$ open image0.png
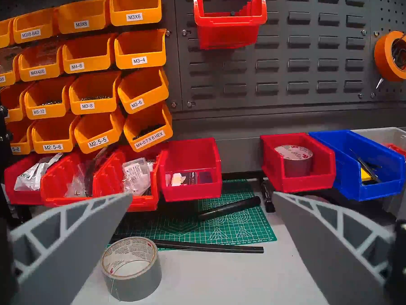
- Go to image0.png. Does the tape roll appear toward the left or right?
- Left.
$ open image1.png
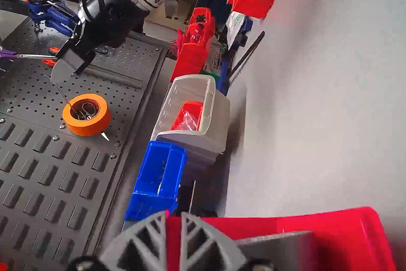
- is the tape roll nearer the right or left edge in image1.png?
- Left.
